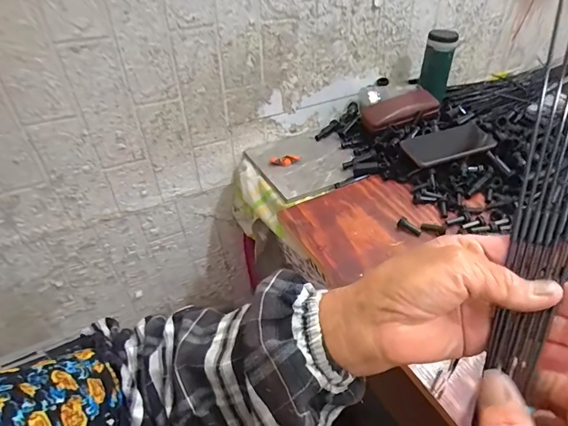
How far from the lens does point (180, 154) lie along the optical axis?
0.76 meters

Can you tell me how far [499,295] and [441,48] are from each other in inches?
29.42

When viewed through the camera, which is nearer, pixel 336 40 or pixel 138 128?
pixel 138 128

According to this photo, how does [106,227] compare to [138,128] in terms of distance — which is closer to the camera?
[138,128]

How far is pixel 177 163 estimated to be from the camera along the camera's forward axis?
0.77 meters

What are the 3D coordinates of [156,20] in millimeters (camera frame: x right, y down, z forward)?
(-193, -295, 625)

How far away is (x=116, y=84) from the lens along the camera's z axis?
0.64 m

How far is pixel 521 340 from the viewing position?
0.681 ft

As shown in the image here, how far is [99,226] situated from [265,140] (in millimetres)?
373

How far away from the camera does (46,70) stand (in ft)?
1.91

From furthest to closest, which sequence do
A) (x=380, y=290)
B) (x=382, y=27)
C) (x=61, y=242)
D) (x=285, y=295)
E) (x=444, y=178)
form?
(x=382, y=27), (x=61, y=242), (x=444, y=178), (x=285, y=295), (x=380, y=290)

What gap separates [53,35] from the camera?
0.57 meters

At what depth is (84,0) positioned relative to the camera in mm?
573

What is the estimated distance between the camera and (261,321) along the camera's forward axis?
0.24 meters

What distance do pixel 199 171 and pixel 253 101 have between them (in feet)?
0.58

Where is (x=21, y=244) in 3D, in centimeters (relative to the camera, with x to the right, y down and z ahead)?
(-45.8, 5.9, 70.9)

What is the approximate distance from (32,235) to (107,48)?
0.35m

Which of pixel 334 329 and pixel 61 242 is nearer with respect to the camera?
pixel 334 329

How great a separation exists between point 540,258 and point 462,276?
0.06 m

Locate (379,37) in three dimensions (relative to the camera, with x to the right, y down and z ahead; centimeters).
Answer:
(21.1, -37.9, 83.1)

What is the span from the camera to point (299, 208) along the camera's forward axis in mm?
631

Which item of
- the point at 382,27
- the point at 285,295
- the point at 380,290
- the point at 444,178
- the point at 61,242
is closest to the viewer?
the point at 380,290

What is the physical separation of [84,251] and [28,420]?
2.058ft
